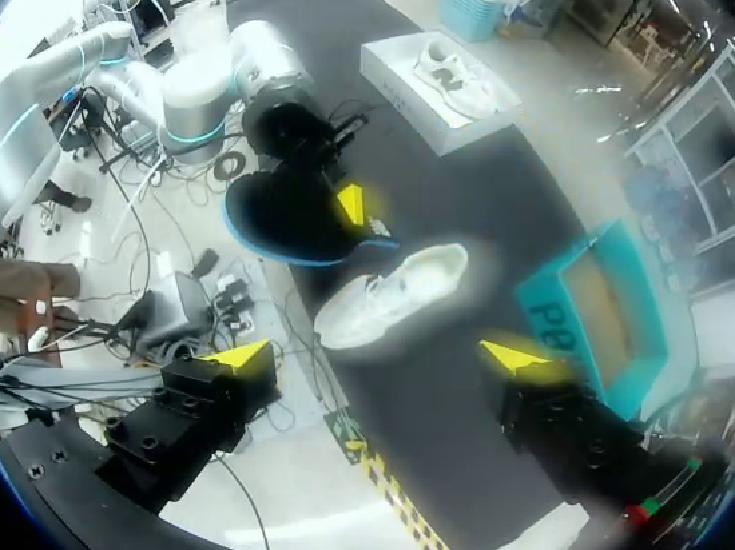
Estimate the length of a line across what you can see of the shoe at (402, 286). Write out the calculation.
True size: about 28.0 cm
Opposite edges: (320, 338), (464, 248)
Size in pixels = sqrt((464 - 320)^2 + (338 - 248)^2) = 170 px
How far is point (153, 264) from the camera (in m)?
1.224
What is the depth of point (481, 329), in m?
0.522
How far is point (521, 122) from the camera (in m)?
1.789
